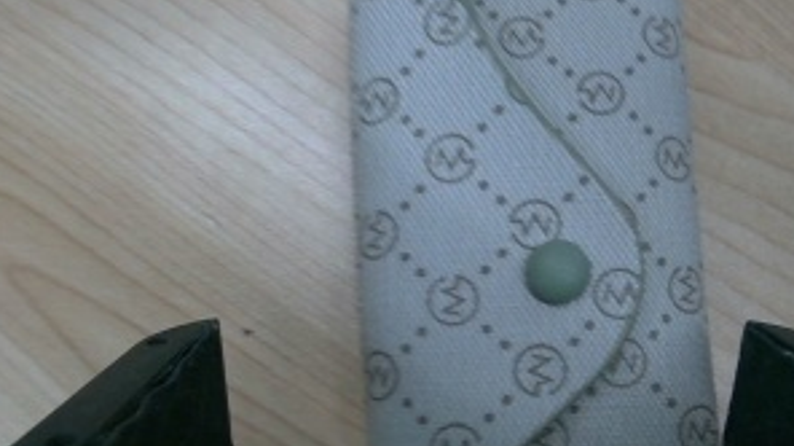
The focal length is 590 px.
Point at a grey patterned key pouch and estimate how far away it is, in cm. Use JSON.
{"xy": [537, 353], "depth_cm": 9.5}
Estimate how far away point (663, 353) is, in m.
0.10
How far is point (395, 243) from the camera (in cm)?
10.0
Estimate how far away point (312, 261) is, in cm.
12.3
